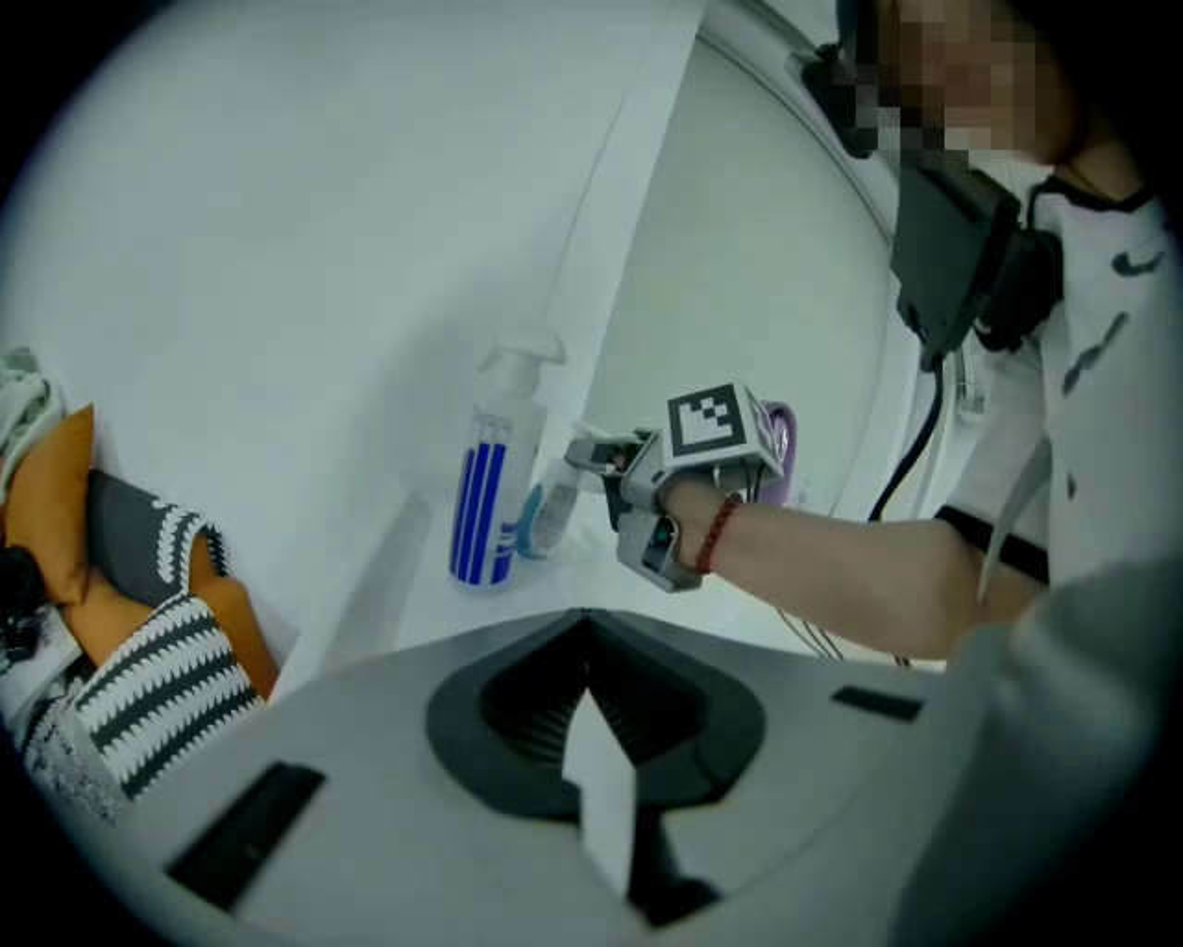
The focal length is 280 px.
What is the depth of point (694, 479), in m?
0.211
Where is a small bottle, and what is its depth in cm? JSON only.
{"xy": [548, 516], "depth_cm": 30.9}
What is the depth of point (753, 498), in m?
0.210
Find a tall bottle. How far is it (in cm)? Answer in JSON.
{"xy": [487, 496], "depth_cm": 21.6}
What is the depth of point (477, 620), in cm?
22.6
